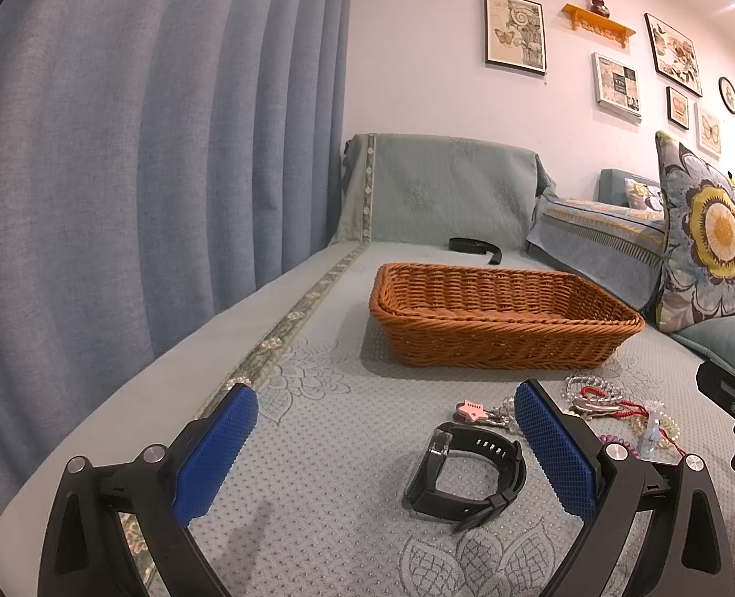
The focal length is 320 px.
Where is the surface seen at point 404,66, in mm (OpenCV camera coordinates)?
(154, -1066, 1198)

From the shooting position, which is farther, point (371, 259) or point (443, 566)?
point (371, 259)

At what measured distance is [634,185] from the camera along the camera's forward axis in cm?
99.5

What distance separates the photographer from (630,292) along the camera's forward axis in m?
0.517

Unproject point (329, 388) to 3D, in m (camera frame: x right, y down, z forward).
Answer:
(-0.034, 0.078, 0.273)

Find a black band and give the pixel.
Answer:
(473, 247)

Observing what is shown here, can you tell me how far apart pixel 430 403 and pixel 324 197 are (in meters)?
1.139

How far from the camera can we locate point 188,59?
357mm

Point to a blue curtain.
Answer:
(123, 158)

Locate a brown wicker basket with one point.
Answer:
(496,317)

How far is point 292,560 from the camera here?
120 millimetres

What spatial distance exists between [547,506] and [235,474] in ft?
0.643

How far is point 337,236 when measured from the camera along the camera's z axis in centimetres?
123.0

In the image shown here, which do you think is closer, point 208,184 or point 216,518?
point 216,518

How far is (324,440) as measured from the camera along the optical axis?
0.211 meters

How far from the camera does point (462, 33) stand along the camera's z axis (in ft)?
3.588

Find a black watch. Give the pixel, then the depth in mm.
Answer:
(462, 470), 180 mm

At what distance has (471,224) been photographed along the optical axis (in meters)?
1.172

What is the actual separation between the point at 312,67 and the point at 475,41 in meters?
0.909

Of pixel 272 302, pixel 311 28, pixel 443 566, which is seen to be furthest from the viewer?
pixel 311 28

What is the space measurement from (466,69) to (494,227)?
782mm
